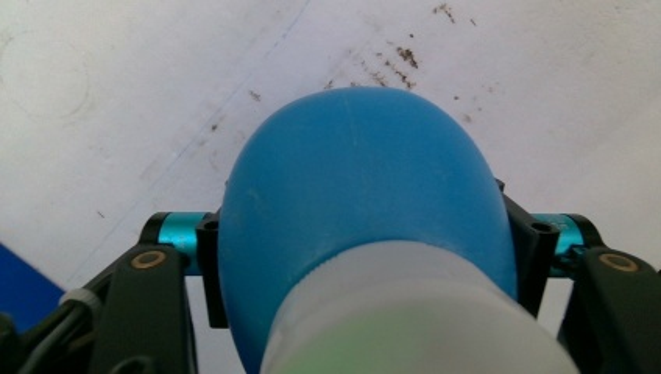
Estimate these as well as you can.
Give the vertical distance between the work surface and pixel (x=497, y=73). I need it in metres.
0.000 m

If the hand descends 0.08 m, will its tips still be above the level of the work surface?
Yep

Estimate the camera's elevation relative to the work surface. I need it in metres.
0.211 m

